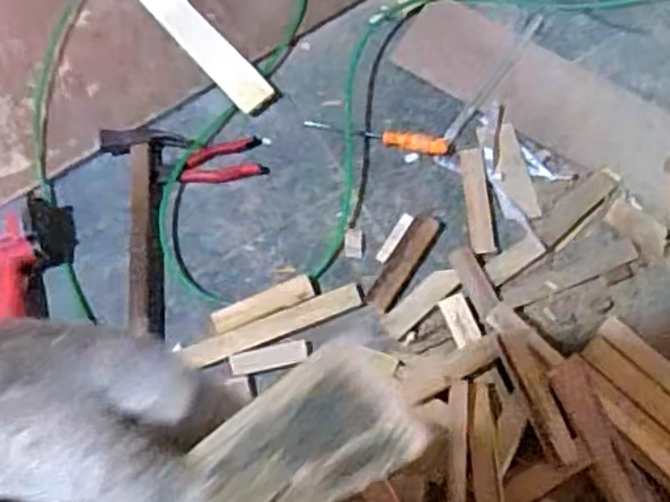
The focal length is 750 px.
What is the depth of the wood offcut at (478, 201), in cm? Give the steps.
Edge pixels: (470, 147), (485, 257)
True size: about 17.1 cm
Apparent size = sqrt((485 - 470)^2 + (257 - 147)^2) = 111 px
Distance from the camera = focal length * true size / apparent size = 750 * 17.1 / 111 = 115.5 cm
